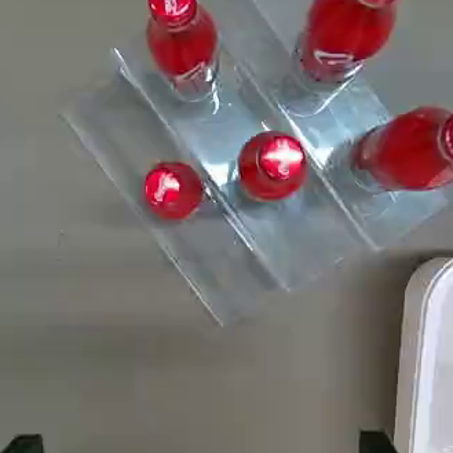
Straight-line range from the fingertips to the slim contour-shaped Coca-Cola bottle at (351, 15): 9 in.
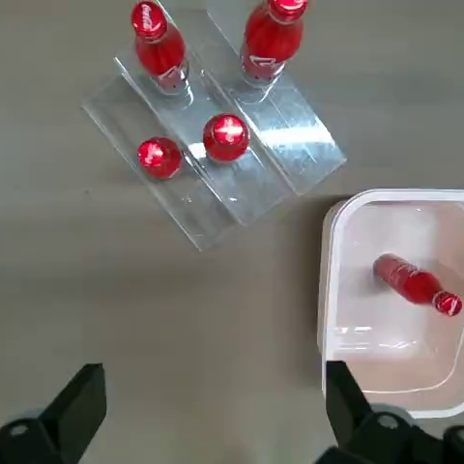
Straight-line range from the fingertips to the slim contour-shaped Coca-Cola bottle at (273, 34): 11 in.
